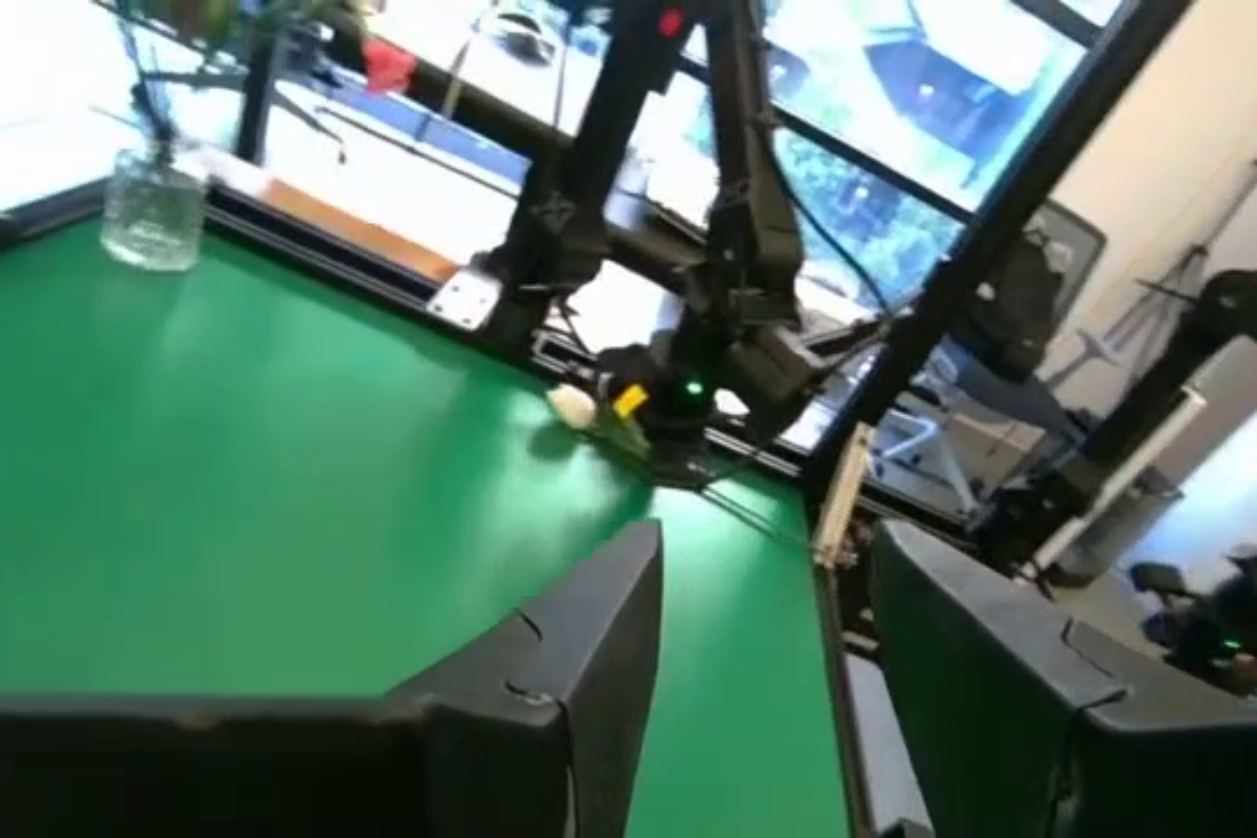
At its longest, the vase at <159, 178> measures roughly 100 mm.
